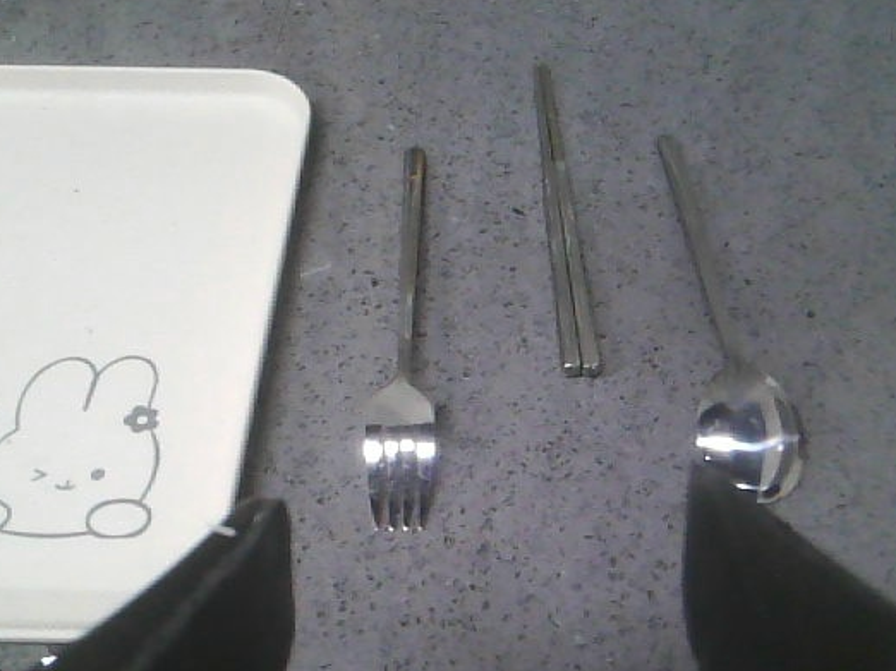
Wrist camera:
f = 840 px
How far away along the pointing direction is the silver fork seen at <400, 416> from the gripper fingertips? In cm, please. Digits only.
17.4
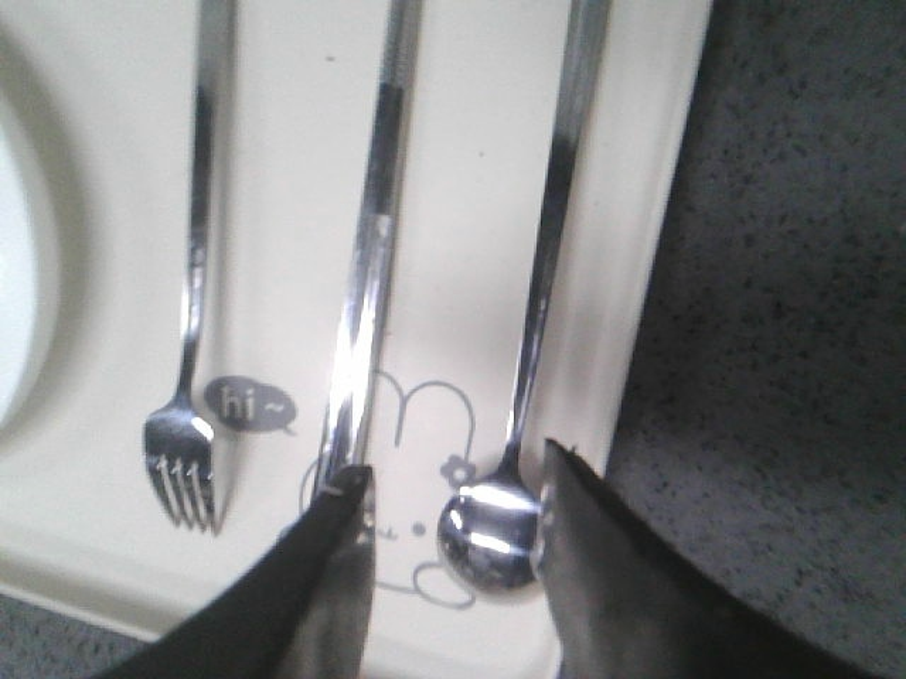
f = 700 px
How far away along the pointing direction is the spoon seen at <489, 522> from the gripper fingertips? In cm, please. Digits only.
7.8
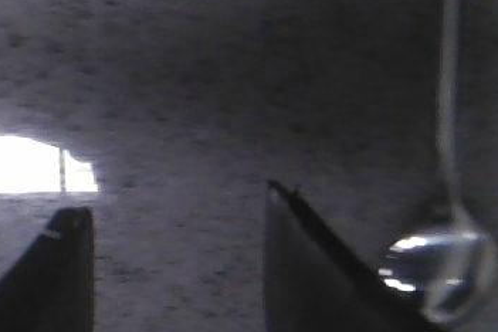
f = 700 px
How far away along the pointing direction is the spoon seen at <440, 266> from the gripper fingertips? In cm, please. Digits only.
9.3
